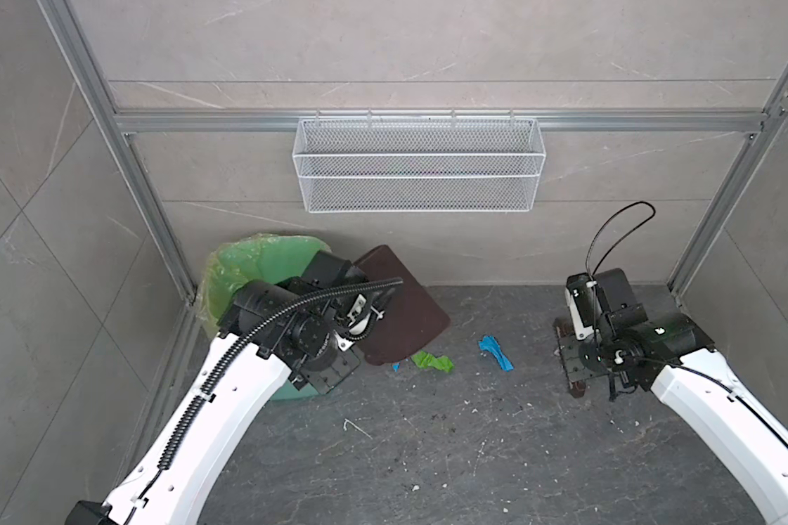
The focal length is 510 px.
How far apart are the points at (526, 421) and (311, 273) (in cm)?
62.0
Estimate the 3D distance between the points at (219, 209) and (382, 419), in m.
0.569
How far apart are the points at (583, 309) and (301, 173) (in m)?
0.545
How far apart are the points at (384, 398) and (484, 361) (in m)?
0.233
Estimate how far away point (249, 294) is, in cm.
47.8
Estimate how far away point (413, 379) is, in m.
1.068
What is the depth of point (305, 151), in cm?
93.7
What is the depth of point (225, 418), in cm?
43.8
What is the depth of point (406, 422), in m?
1.002
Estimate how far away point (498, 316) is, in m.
1.184
